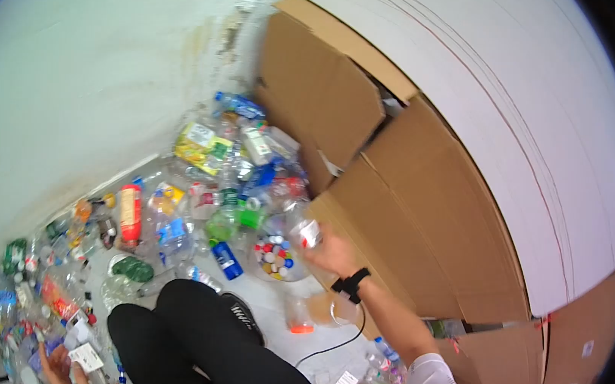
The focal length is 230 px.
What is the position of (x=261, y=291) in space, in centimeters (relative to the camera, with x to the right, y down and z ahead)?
(-17.0, 37.7, 81.2)

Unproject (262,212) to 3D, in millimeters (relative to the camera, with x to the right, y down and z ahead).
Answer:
(-147, 66, 753)

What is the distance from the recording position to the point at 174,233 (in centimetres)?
63.6

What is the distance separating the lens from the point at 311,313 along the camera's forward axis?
2.736 ft

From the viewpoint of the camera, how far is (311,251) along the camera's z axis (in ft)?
1.689

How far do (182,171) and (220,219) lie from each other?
233 mm

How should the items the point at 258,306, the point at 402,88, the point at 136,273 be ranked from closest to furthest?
the point at 402,88 → the point at 136,273 → the point at 258,306

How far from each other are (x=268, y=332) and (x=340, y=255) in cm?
52.8

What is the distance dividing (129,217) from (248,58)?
0.684 meters

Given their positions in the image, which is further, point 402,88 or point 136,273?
point 136,273

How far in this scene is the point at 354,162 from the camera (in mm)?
693

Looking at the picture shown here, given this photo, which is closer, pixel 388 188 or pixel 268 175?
pixel 388 188

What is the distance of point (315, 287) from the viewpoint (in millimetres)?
891

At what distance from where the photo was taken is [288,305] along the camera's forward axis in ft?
2.666

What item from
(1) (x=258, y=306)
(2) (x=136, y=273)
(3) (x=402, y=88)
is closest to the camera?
(3) (x=402, y=88)

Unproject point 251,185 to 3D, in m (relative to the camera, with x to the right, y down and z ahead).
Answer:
(-0.191, -0.025, 0.777)

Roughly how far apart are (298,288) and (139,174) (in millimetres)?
810

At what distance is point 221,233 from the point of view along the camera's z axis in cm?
78.6

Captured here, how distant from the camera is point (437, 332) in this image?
3.052ft

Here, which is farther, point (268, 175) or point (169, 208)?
point (268, 175)

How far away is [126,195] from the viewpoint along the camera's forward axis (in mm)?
632

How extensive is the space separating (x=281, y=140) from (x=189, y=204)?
0.416 meters

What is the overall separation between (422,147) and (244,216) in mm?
560
